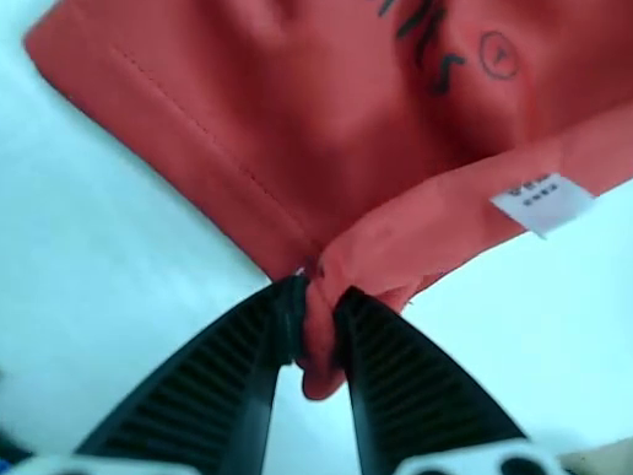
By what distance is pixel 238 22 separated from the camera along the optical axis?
0.451 feet

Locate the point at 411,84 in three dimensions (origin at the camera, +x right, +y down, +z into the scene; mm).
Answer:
(26, -42, 149)

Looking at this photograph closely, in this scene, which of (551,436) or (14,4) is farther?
(551,436)

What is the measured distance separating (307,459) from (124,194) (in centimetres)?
12.4

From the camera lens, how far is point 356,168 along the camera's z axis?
152mm

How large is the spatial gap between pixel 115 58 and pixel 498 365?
6.14 inches

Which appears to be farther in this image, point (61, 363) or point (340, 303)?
point (61, 363)

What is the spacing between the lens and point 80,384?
0.20 m

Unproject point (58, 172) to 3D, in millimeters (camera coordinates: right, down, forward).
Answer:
(-72, -18, 158)

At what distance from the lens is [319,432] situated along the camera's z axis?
21.1 cm

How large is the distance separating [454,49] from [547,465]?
104 millimetres

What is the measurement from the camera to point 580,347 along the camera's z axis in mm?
194

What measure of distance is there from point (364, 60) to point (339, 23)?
1.1 centimetres

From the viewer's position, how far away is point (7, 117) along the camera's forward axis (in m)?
0.15

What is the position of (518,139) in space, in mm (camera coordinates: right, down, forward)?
(55, -27, 151)

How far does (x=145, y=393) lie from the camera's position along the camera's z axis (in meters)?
0.09

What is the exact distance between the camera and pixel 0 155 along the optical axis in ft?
0.51

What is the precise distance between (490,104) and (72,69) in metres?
0.11

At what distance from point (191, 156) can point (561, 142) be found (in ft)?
0.33

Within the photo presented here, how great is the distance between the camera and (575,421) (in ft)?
0.70
